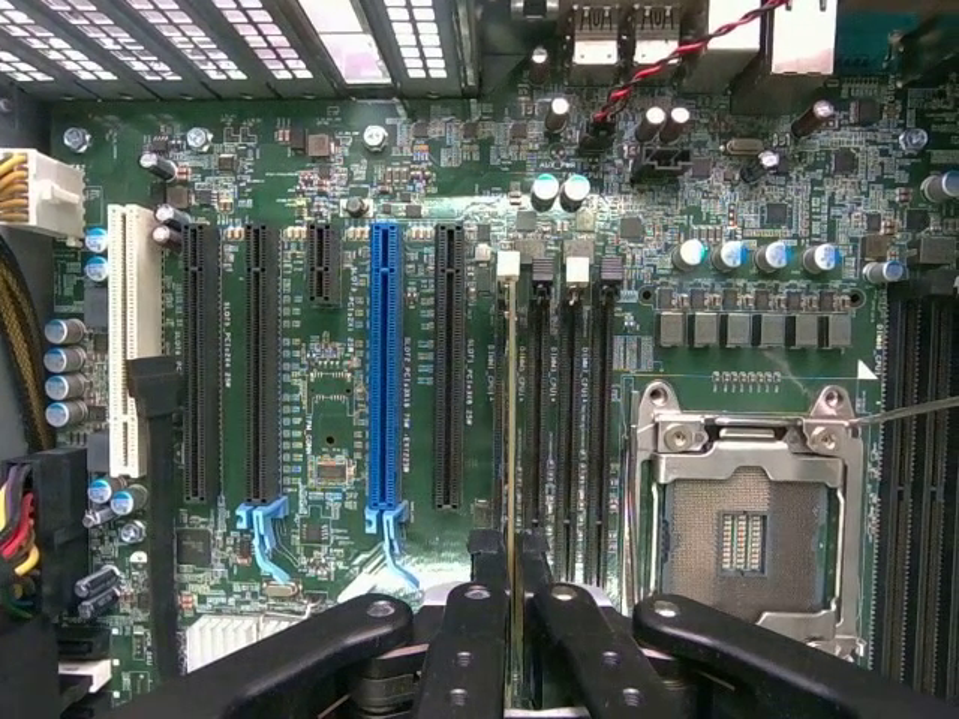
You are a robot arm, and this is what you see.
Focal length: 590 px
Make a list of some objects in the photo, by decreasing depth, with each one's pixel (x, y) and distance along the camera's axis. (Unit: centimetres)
silver cylindrical capacitor: [105, 577], 19.7 cm
silver cylindrical capacitor: [69, 358], 19.3 cm
silver cylindrical capacitor: [71, 412], 19.3 cm
silver cylindrical capacitor: [69, 385], 19.3 cm
silver cylindrical capacitor: [125, 502], 19.3 cm
silver cylindrical capacitor: [68, 330], 19.2 cm
silver cylindrical capacitor: [165, 170], 19.0 cm
black expansion slot: [450, 333], 18.9 cm
black expansion slot: [262, 438], 18.9 cm
black expansion slot: [201, 241], 18.8 cm
black expansion slot: [324, 241], 18.5 cm
silver cylindrical capacitor: [544, 192], 18.4 cm
silver cylindrical capacitor: [688, 255], 18.4 cm
white expansion slot: [135, 259], 18.2 cm
silver cylindrical capacitor: [938, 187], 18.2 cm
silver cylindrical capacitor: [770, 258], 18.1 cm
silver cylindrical capacitor: [821, 258], 18.1 cm
silver cylindrical capacitor: [887, 271], 18.1 cm
silver cylindrical capacitor: [651, 123], 17.8 cm
silver cylindrical capacitor: [821, 111], 17.5 cm

